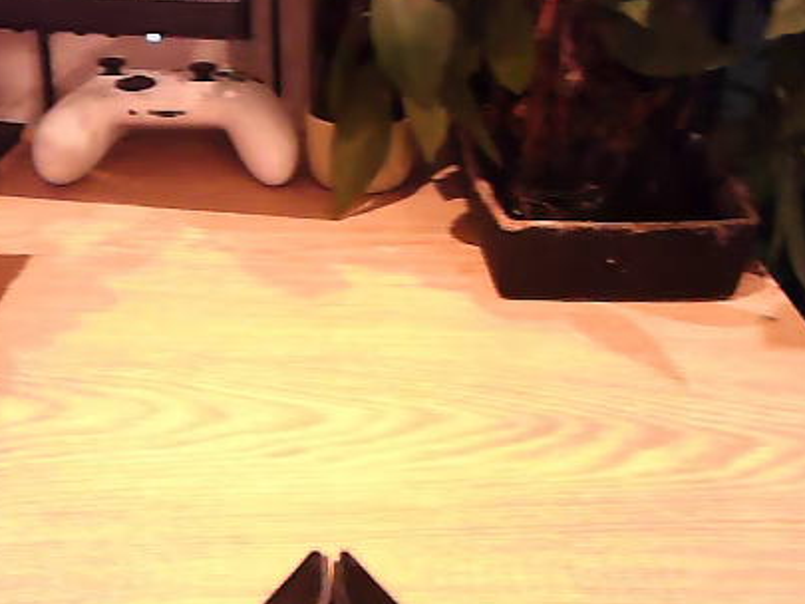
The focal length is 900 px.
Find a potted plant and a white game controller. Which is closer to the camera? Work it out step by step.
Potted plant: at (589, 50), depth ≈ 43.8 cm
White game controller: at (209, 96), depth ≈ 54.8 cm
Comparison: 43.8 < 54.8
Closer to the camera: potted plant
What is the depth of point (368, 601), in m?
0.113
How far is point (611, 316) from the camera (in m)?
0.431
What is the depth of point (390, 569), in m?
0.301
